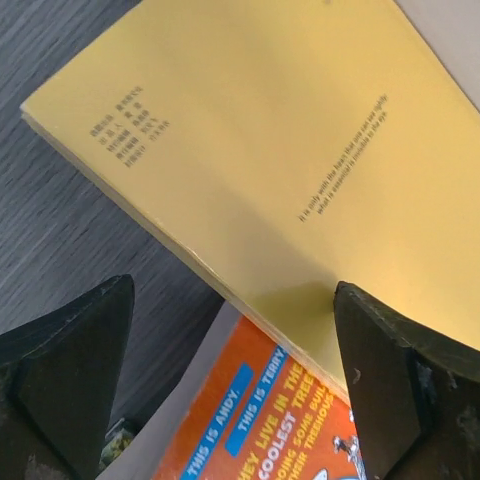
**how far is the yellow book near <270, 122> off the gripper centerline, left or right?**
right 0.5 in

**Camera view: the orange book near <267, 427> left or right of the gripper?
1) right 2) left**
1)

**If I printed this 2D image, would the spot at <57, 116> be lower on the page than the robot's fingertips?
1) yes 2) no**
2)

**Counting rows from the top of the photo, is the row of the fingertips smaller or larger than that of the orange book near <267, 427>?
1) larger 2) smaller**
2)

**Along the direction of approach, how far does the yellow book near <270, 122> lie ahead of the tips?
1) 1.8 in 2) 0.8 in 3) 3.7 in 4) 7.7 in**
1)

